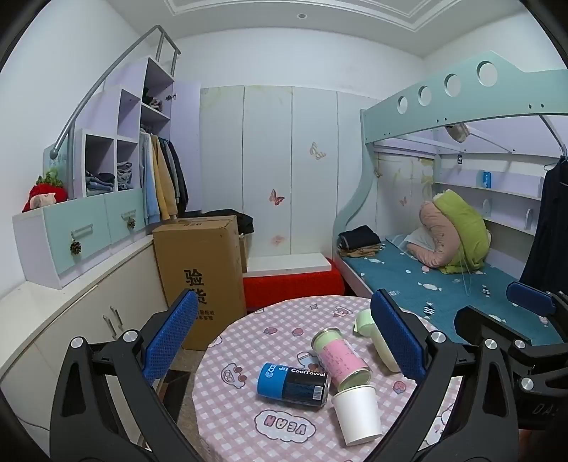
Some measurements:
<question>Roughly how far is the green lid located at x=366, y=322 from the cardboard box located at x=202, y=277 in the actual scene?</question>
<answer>about 92 cm</answer>
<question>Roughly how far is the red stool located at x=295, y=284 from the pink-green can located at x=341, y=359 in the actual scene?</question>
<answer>about 124 cm</answer>
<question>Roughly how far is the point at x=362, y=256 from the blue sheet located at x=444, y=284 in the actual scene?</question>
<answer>about 70 cm</answer>
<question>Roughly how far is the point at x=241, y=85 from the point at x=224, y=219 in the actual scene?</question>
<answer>about 120 cm</answer>
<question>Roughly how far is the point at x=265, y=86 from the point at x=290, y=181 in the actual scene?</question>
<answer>about 86 cm</answer>
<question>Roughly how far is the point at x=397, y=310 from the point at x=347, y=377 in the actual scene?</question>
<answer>about 28 cm</answer>
